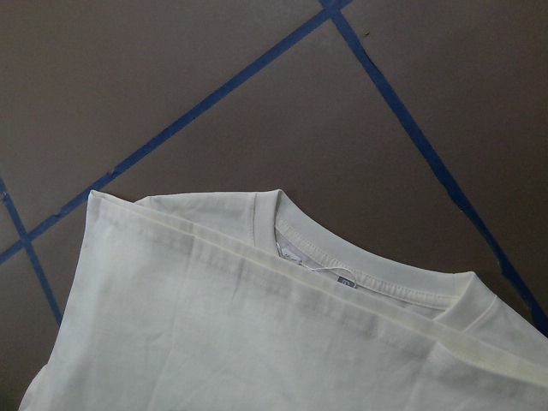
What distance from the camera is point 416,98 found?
320 mm

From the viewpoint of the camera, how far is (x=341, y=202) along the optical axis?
0.333 m

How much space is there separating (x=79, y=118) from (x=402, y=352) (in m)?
0.381

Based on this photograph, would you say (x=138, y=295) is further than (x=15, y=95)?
No

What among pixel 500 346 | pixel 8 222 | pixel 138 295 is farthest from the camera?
pixel 8 222

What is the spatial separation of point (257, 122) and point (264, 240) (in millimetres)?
107

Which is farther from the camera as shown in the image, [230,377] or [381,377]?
[230,377]

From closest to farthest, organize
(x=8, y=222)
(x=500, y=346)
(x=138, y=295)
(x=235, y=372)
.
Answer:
(x=500, y=346), (x=235, y=372), (x=138, y=295), (x=8, y=222)

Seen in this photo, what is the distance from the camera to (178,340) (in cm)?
35.8

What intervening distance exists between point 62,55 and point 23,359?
0.327 m

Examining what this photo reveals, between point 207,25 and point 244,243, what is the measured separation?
211mm

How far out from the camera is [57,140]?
1.374ft

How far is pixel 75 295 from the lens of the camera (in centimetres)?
39.7

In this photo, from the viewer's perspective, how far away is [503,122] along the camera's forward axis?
0.301 metres

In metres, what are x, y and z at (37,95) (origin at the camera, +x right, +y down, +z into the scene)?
(-0.260, -0.119, 0.432)

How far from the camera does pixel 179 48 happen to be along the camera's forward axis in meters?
0.384

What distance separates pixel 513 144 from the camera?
11.73 inches

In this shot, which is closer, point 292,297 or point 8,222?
point 292,297

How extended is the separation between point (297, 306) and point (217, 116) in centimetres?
18.6

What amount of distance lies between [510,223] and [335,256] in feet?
0.440

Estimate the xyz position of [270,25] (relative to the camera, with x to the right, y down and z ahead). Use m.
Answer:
(-0.005, -0.162, 0.359)

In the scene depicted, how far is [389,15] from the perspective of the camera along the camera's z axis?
0.329 m

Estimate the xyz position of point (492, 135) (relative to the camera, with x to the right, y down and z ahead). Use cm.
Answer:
(16.6, -5.2, 30.2)
